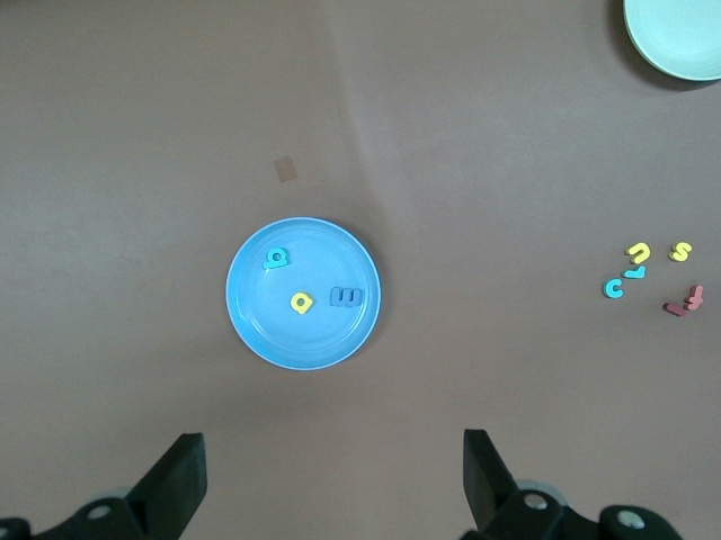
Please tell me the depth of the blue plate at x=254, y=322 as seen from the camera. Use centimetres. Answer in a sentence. I'd say 57.6 centimeters.
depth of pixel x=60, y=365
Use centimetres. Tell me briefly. Looks like 59.6 centimeters.
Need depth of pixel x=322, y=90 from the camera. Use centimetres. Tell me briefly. 55.4 centimeters or so.
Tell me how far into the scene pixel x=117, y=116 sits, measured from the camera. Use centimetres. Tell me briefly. Looks like 56.1 centimeters.
